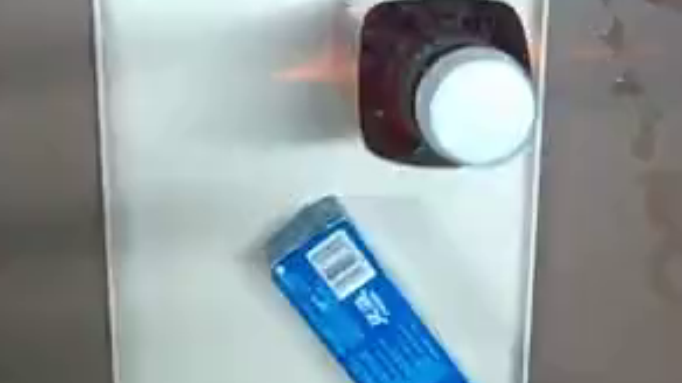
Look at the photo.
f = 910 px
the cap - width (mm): 41
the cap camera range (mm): 302
